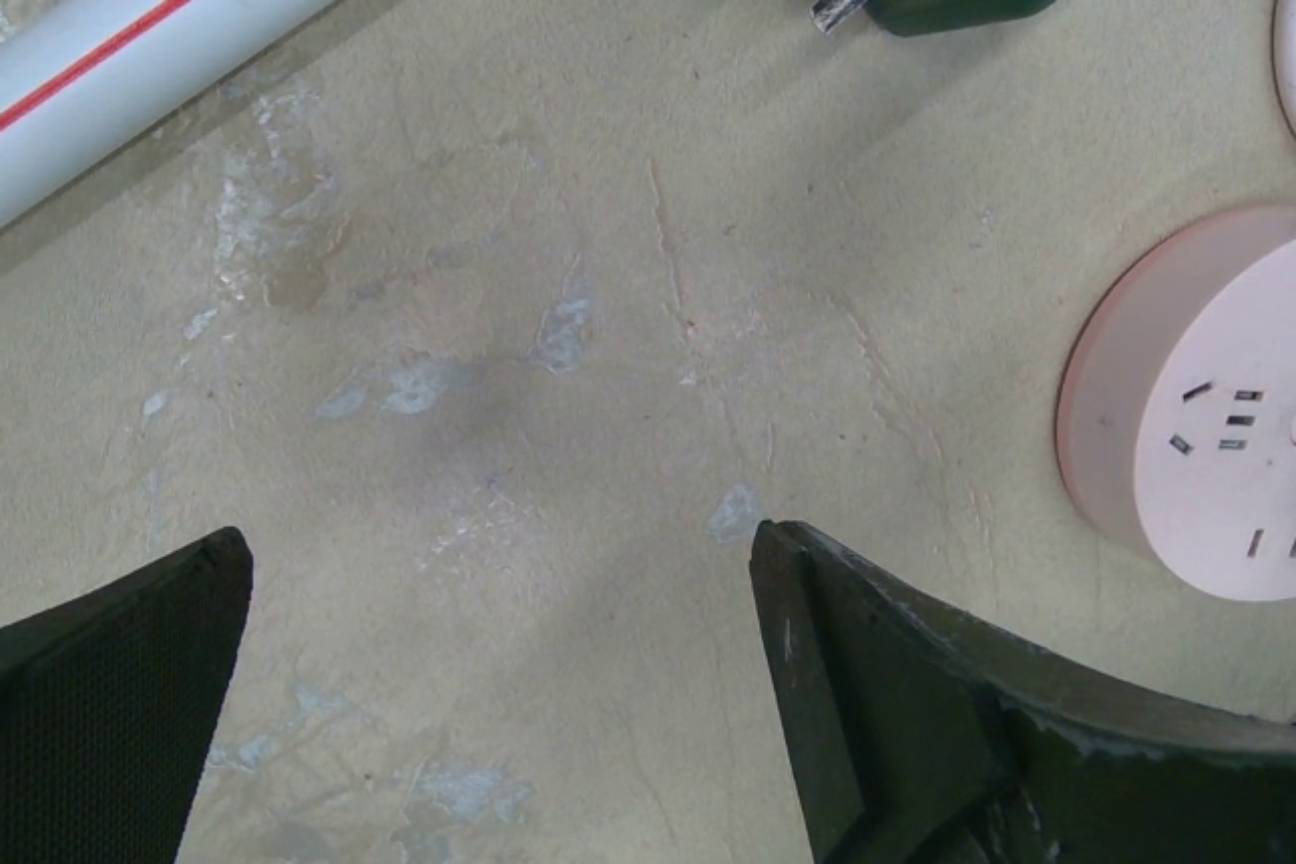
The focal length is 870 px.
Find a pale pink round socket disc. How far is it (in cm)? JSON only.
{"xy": [1232, 384], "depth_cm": 20.4}
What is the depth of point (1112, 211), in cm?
21.8
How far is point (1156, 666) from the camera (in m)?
0.266
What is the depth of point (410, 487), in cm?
21.4
